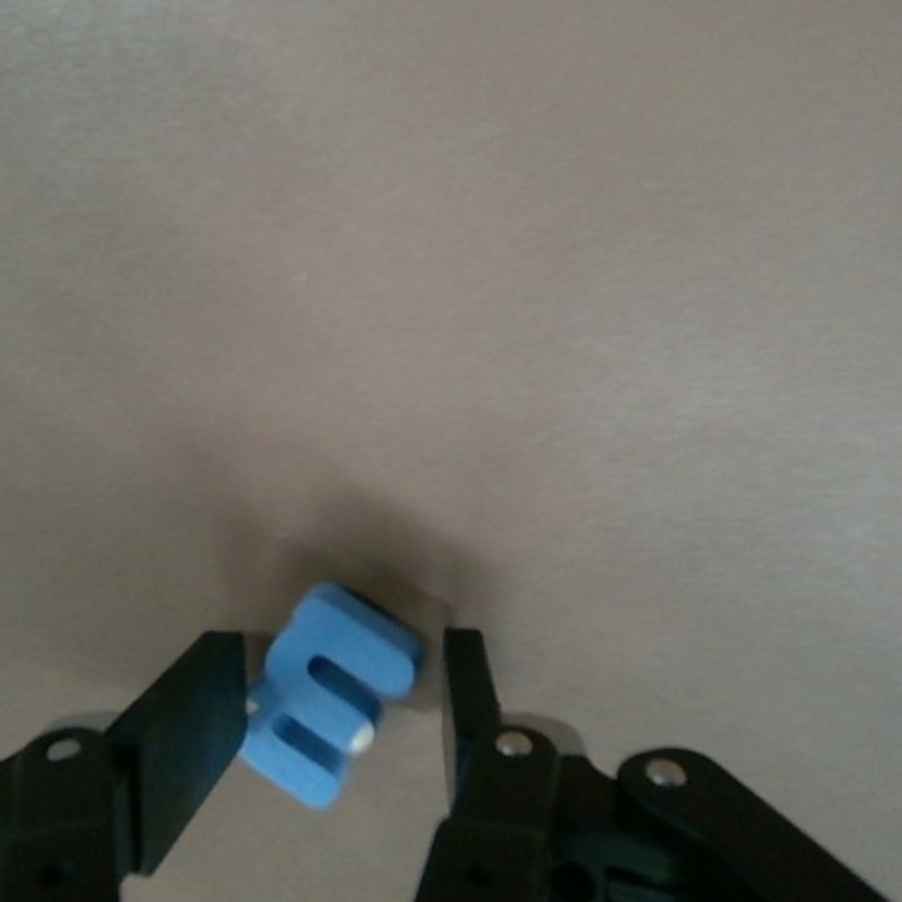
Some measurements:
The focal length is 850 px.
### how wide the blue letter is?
Roughly 2.3 cm.

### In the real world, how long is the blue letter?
I'd say 3.5 cm.

